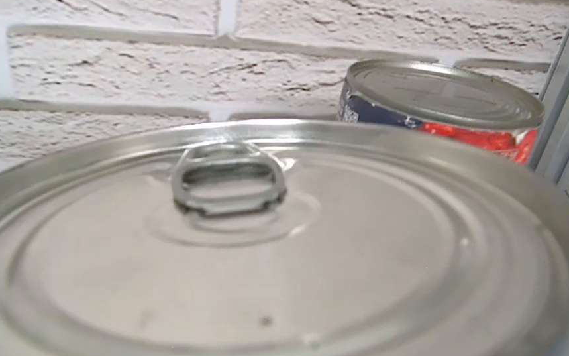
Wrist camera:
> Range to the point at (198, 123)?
12.9 inches
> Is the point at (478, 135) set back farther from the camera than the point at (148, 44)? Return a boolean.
false
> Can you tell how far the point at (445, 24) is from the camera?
13.5 inches
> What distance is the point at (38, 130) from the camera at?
11.6 inches
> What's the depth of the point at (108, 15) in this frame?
10.9 inches
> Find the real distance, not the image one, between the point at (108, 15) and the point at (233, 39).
3.2 inches
